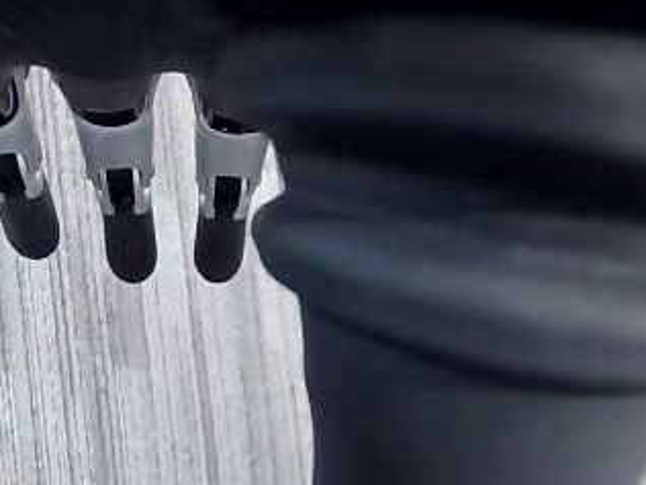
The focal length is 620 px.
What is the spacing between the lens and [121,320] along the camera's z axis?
17.43 inches

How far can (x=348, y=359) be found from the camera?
6.4cm

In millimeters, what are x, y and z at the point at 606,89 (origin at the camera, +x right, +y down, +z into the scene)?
(21, -11, 53)

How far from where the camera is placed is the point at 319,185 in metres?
0.063

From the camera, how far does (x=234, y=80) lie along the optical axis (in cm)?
6.4

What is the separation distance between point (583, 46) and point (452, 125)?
1.1 centimetres

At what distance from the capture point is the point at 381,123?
0.188 ft

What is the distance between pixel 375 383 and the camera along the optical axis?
62 millimetres

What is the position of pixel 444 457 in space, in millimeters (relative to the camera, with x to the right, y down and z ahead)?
(12, 22, 61)

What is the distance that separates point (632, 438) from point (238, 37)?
0.055 meters

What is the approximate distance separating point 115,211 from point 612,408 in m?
0.118

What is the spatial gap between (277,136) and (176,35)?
0.61 inches

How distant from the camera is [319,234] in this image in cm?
6.2

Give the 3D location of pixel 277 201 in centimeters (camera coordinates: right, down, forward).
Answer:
(-0.5, -0.4, 6.8)

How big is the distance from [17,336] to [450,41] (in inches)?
15.81

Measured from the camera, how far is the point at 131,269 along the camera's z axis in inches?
6.24

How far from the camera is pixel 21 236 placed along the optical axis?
0.152m
